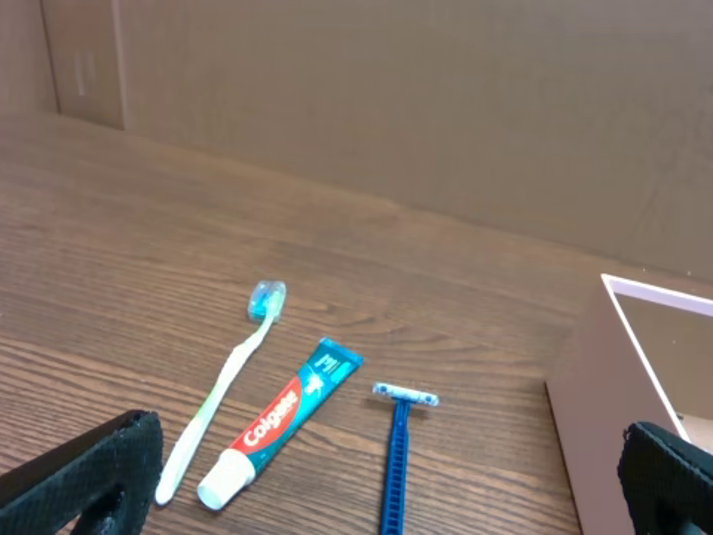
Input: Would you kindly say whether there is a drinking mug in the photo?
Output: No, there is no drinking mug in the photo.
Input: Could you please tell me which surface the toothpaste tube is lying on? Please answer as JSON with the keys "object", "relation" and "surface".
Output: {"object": "toothpaste tube", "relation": "on", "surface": "wooden tabletop"}
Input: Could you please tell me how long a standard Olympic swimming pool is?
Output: A standard Olympic swimming pool is 50 metres long.
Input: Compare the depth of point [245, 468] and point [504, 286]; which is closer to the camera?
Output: From the camera's viewpoint, the closer of point [245, 468] and point [504, 286] is point [245, 468].
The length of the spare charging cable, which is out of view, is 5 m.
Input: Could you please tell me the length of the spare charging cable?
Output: The spare charging cable is 5 m long.
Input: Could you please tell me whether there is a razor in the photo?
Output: Yes, there is.
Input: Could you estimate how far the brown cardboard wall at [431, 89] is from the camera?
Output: The range from the camera to the brown cardboard wall at [431, 89] is 54.2 cm.
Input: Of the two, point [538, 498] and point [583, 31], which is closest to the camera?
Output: Comparing point [538, 498] with point [583, 31], the nearer to the camera is point [538, 498].
